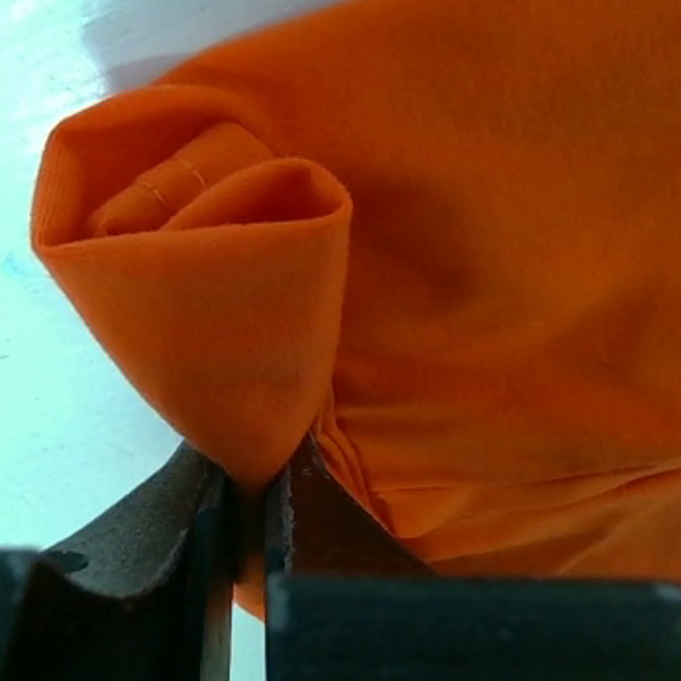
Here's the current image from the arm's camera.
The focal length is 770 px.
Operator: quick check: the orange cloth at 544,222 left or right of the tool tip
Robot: Right, that's it.
